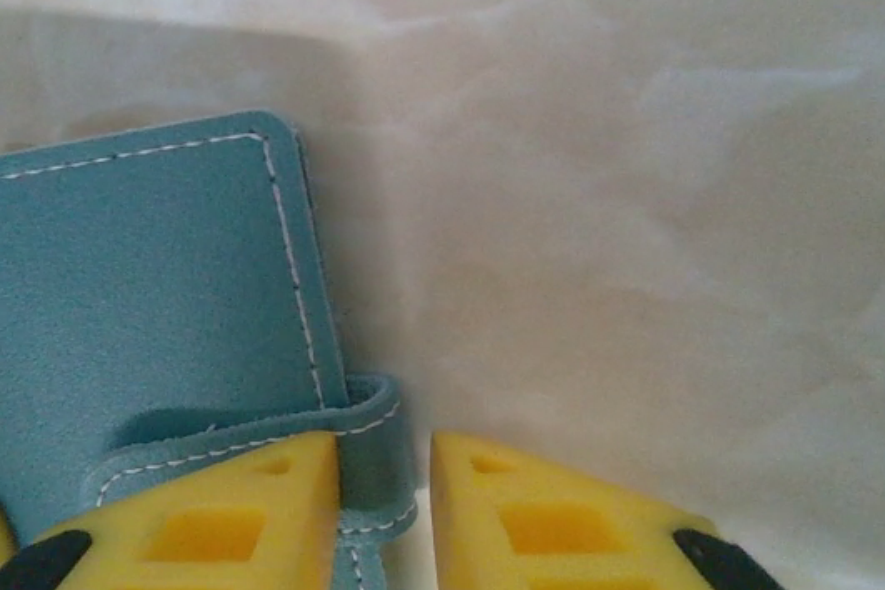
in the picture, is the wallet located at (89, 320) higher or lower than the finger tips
Higher
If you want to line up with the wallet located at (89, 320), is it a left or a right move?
Left
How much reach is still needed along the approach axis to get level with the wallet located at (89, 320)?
1.7cm
